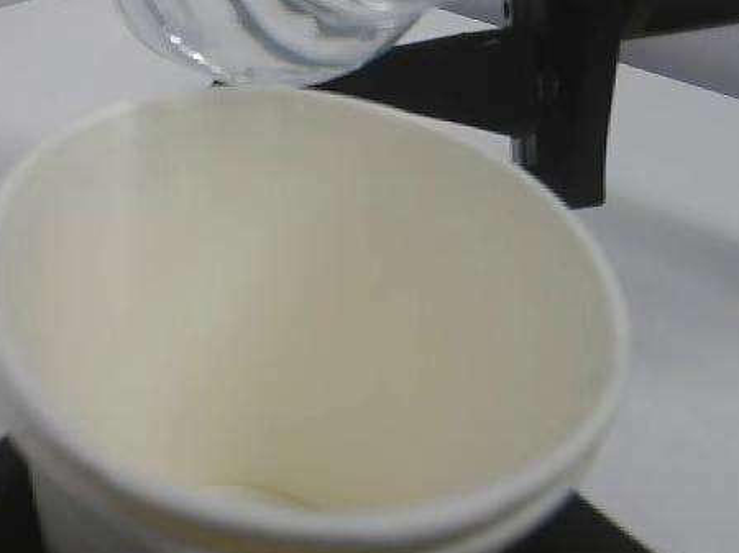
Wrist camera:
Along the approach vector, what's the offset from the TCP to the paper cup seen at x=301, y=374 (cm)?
Around 2.1 cm forward.

